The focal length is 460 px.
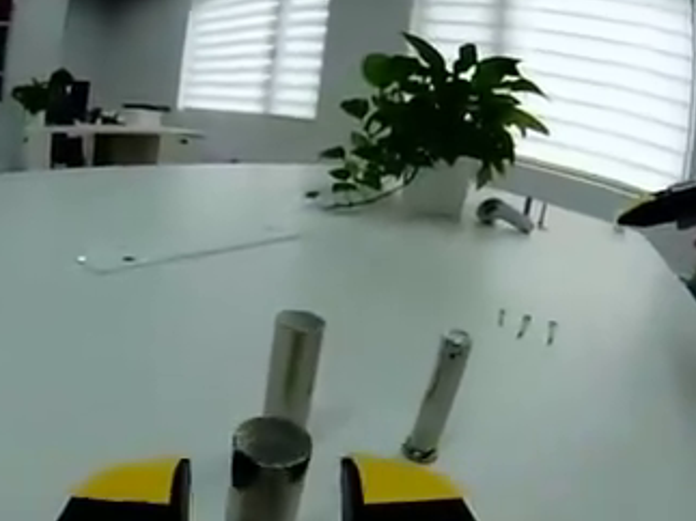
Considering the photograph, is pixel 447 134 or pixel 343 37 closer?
pixel 447 134

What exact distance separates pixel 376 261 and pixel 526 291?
183 millimetres

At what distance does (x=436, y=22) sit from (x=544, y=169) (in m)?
1.096

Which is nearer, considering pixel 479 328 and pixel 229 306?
pixel 229 306

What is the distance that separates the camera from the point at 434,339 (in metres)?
0.336

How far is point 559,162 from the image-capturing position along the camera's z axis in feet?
7.349

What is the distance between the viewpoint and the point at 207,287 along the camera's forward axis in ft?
1.156

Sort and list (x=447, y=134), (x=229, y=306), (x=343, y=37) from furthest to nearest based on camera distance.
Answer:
(x=343, y=37) > (x=447, y=134) > (x=229, y=306)

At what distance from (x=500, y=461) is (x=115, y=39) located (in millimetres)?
5855

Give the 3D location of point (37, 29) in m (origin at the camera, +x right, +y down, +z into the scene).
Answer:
(-3.337, -2.670, 3.726)

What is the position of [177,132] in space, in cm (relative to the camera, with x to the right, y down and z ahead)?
(-118.7, -92.6, 298.4)

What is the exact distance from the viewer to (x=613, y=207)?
207.2 centimetres

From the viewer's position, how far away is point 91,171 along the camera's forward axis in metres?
0.830

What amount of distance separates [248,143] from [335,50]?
107.5cm

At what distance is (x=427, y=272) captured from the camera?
20.00 inches

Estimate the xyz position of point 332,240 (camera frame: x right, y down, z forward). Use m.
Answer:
(-0.019, -0.026, 0.575)

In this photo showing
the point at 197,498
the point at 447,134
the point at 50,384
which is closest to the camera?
the point at 197,498

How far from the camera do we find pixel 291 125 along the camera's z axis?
324.1 centimetres

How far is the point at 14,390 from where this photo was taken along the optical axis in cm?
17.1

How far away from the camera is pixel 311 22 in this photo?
3.032 metres

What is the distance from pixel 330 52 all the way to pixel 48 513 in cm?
321.3

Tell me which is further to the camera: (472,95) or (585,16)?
(585,16)

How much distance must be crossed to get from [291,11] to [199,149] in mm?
1310
